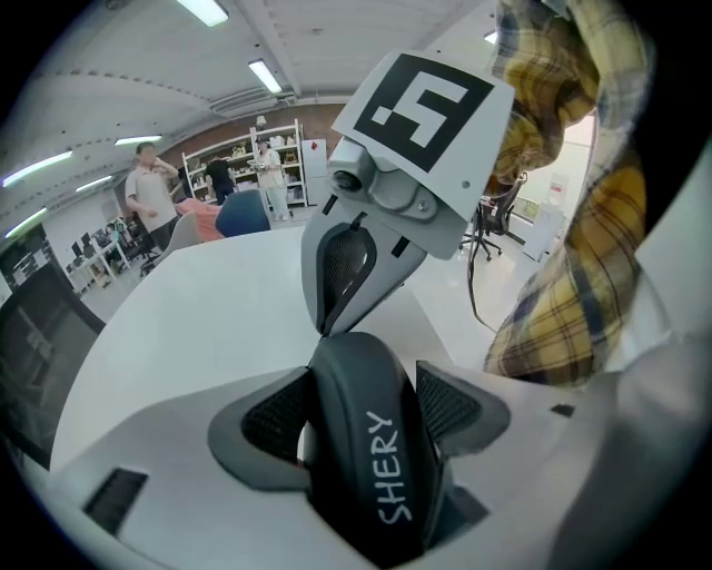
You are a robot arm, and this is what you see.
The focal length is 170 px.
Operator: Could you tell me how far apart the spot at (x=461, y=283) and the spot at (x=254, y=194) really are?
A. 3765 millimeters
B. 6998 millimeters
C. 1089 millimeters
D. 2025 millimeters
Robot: D. 2025 millimeters
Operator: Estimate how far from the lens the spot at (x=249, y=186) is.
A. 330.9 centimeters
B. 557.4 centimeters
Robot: A. 330.9 centimeters
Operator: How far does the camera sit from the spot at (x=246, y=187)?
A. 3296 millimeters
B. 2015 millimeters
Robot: A. 3296 millimeters
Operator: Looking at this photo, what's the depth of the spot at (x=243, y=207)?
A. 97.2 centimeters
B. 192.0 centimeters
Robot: A. 97.2 centimeters
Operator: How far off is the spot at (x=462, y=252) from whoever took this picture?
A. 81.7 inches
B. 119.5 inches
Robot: A. 81.7 inches
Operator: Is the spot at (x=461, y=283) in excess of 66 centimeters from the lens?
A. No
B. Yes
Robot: B. Yes
